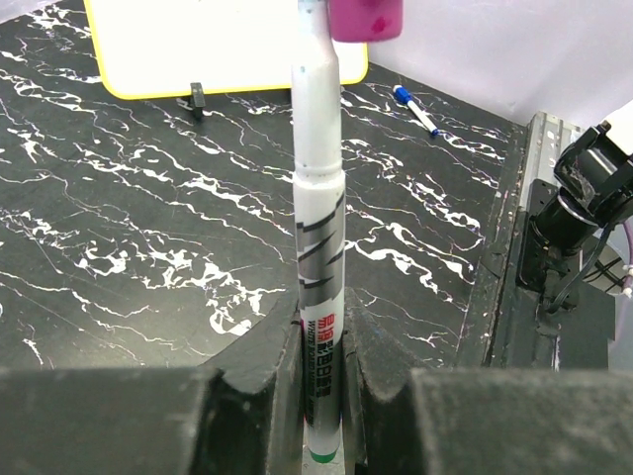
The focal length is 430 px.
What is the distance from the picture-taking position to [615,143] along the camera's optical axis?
0.41 meters

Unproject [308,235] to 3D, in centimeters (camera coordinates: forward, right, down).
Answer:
(8.7, -0.2, 0.0)

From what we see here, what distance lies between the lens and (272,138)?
54.3 centimetres

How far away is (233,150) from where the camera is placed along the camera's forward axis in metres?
0.52

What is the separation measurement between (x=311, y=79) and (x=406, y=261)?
40.2 centimetres

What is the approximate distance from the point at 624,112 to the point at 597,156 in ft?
0.15

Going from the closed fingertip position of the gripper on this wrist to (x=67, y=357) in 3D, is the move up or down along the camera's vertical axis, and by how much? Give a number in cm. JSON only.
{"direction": "down", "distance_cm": 7.4}

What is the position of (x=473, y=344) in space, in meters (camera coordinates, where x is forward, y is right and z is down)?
(0.410, 0.153, 0.105)

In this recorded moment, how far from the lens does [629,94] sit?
635 millimetres

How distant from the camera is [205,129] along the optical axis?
1.737 feet

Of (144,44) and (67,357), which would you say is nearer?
(67,357)

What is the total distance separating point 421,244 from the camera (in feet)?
1.56

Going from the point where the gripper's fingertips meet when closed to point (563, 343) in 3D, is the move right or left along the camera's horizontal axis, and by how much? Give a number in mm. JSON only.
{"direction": "right", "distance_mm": 251}

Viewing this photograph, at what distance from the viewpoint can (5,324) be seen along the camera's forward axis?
34.1 centimetres

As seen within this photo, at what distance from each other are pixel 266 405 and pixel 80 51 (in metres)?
0.67

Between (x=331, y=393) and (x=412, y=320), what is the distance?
325 mm

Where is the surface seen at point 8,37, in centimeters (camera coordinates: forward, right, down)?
(57.4, -40.7, -26.5)

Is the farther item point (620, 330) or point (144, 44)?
point (144, 44)

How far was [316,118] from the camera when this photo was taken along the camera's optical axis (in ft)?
0.25

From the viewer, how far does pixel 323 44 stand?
0.07m

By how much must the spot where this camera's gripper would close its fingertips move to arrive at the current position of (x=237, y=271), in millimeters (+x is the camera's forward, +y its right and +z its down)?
(262, -77, 13)

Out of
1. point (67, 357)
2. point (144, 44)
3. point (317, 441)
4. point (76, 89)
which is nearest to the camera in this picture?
point (317, 441)

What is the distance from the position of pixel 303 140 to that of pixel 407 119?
1.935 ft

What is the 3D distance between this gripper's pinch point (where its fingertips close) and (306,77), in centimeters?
9.0

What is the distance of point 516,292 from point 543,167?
0.25 meters

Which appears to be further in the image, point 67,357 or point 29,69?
point 29,69

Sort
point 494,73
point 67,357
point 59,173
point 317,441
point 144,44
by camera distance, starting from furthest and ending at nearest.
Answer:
point 494,73, point 144,44, point 59,173, point 67,357, point 317,441
